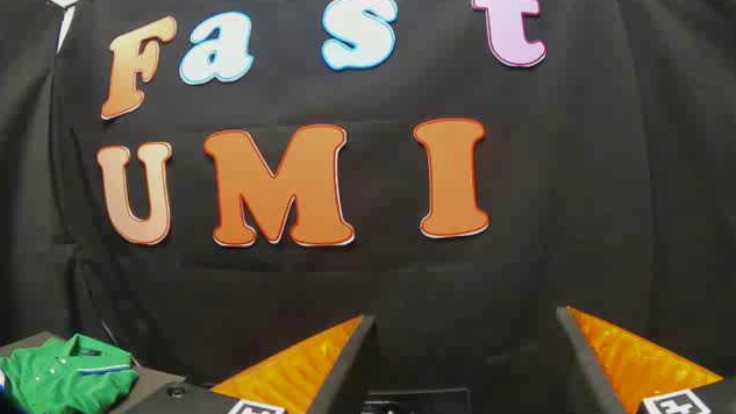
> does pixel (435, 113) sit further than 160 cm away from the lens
No.
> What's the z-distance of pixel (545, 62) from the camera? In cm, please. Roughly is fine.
92
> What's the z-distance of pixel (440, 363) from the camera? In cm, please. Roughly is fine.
94
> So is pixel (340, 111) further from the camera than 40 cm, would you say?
Yes.
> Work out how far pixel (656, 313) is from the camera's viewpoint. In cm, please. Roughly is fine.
83
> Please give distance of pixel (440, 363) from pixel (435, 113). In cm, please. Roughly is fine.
76
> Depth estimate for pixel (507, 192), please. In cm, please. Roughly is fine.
91
